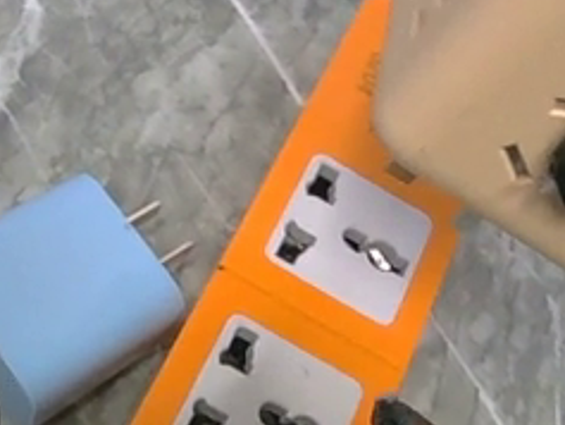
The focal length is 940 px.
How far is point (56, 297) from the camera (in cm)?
19.7
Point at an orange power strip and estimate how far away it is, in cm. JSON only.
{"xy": [294, 354], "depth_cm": 20.3}
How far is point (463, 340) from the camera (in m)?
0.255
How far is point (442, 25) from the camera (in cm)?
14.4
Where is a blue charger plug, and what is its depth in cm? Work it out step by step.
Position in the image: (48, 297)
Endpoints: (15, 210), (122, 368)
Size in pixels = sqrt((122 - 15)^2 + (368 - 210)^2) = 191 px
True size ≈ 4.1 cm
Depth = focal length * true size / size in pixels = 940 * 4.1 / 191 = 20.2 cm
